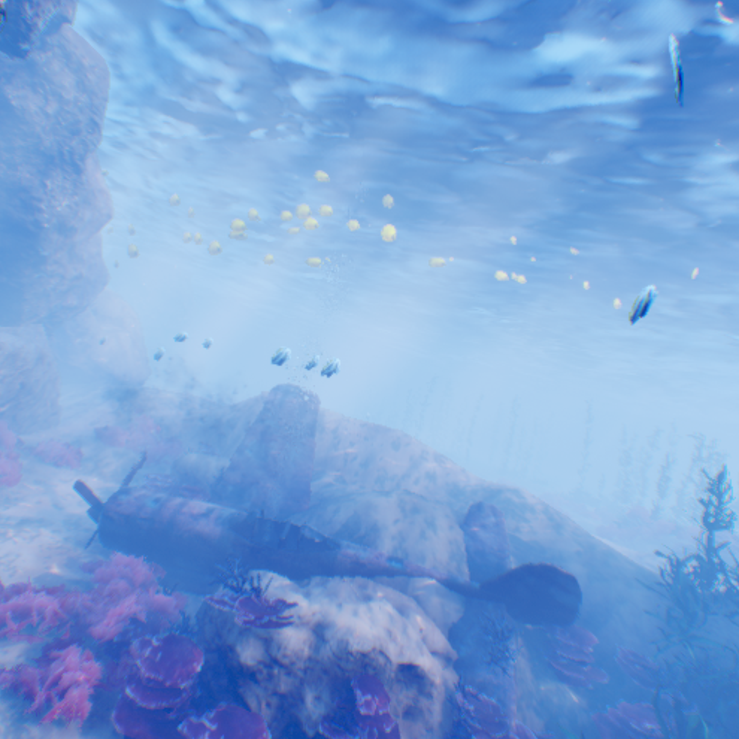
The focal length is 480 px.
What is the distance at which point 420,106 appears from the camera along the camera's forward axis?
43.7 feet

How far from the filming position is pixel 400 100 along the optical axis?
43.5ft

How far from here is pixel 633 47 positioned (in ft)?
31.5

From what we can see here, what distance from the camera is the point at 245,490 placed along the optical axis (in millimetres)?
13370

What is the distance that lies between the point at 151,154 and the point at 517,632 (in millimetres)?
23681

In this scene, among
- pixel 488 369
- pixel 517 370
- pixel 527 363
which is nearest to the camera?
pixel 527 363

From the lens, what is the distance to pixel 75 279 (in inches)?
690

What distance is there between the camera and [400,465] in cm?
1670

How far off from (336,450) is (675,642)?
10495mm

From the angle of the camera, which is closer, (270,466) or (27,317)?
(270,466)

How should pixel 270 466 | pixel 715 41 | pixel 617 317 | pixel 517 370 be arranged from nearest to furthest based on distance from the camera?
pixel 715 41 < pixel 270 466 < pixel 617 317 < pixel 517 370

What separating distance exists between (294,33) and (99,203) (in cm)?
983

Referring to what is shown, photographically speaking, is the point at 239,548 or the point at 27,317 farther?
the point at 27,317

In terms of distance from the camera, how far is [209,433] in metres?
18.9

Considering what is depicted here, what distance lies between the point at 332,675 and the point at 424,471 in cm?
917

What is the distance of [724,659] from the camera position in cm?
1031

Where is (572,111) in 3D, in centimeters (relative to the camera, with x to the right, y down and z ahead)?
(525, -671, 1201)

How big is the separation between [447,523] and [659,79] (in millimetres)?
11240

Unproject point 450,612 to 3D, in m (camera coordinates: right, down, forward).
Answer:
(1.61, 4.88, 10.13)

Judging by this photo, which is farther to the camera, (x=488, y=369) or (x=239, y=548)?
(x=488, y=369)

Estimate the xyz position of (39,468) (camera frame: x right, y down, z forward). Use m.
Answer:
(-10.03, 2.95, 14.53)

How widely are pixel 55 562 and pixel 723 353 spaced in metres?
37.0

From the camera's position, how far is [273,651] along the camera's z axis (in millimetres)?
7761
